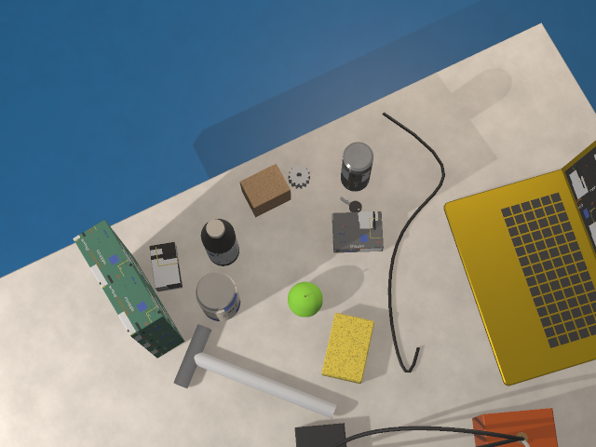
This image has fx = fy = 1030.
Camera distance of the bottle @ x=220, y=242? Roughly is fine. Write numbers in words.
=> one hundred seventy-three centimetres
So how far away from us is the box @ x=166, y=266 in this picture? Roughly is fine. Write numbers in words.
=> one hundred eighty-two centimetres
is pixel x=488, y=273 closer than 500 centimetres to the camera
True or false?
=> true
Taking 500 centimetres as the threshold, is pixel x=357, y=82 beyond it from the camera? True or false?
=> false
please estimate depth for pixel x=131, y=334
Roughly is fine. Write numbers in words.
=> one hundred fifty-four centimetres
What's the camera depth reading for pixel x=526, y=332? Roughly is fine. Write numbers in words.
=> one hundred eighty-one centimetres
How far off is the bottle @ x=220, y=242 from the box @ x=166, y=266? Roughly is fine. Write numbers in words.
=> fifteen centimetres
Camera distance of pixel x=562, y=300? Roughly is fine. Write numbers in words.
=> one hundred eighty-two centimetres
